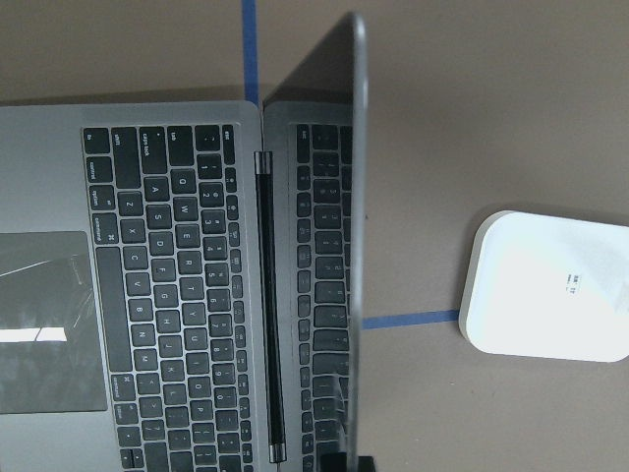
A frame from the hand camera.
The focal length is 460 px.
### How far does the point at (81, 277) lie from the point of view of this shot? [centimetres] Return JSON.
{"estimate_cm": 32.6}

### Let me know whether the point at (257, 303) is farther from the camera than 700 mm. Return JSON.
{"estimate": false}

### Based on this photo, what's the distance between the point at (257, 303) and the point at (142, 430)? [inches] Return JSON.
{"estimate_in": 5.3}

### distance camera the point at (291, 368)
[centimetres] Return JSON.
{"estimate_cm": 34.3}

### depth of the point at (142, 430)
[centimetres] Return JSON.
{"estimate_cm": 34.8}

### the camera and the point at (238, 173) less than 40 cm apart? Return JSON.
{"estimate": true}

